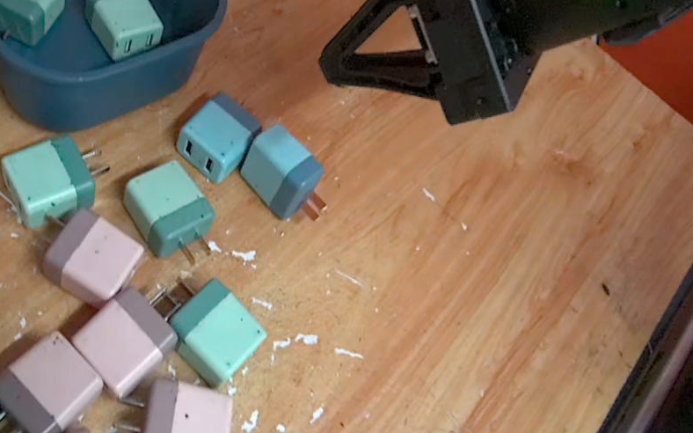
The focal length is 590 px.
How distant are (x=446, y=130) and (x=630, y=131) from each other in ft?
0.64

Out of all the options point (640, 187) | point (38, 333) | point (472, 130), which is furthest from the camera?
point (640, 187)

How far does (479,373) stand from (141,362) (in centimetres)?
23.1

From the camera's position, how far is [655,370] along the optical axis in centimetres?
49.2

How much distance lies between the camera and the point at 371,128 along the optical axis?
493 mm

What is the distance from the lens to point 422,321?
1.387 ft

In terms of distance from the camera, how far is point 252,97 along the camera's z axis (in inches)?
18.00

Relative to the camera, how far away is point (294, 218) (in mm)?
418

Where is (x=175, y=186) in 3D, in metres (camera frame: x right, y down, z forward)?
(-0.106, -0.018, 0.357)

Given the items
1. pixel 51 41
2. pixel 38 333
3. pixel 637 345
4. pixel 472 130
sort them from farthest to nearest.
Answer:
pixel 472 130, pixel 637 345, pixel 51 41, pixel 38 333

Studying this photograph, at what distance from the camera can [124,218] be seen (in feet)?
1.18

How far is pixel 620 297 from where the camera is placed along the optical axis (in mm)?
514

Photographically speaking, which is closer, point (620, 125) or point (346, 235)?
point (346, 235)

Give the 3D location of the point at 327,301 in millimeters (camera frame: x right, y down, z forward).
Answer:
(-15, 52, 397)

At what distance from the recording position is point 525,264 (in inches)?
19.31

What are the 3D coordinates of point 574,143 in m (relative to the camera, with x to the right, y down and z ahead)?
(0.183, -0.055, 0.589)

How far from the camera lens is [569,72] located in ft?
2.10

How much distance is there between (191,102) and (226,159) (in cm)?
7.1

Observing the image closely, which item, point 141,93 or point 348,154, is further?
point 348,154

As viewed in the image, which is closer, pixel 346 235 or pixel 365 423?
pixel 365 423

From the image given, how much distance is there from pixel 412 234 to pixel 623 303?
0.564ft

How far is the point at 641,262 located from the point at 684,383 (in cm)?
9.2

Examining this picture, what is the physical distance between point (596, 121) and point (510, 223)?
16.7cm
